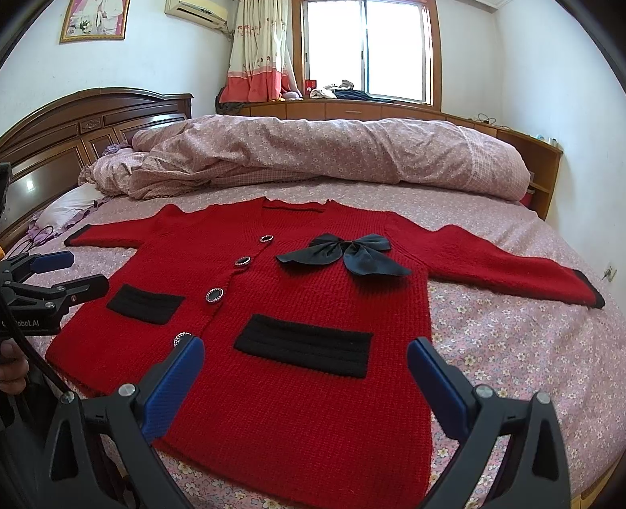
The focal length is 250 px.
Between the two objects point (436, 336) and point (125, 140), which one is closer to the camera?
point (436, 336)

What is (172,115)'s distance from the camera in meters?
1.530

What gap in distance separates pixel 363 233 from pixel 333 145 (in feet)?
0.992

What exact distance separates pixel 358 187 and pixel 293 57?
251.6 centimetres

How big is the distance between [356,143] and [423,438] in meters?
0.592

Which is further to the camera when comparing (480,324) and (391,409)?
(480,324)

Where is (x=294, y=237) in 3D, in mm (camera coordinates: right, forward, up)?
(-27, 370, 25)

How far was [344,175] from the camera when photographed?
60.1 centimetres

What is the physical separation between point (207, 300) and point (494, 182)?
765 mm

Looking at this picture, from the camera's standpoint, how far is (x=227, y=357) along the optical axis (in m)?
0.188

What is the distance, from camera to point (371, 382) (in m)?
0.167

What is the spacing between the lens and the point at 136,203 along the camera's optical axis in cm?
61.0

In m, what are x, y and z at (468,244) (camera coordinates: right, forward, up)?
(0.236, 0.319, 0.018)

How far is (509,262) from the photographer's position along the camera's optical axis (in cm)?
28.1

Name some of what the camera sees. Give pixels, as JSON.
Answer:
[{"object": "window", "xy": [370, 50]}, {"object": "dark wooden headboard", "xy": [73, 129]}]

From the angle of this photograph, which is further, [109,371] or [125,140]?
[125,140]

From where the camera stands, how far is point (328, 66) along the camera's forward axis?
84.72 inches

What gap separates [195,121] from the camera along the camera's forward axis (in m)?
0.804
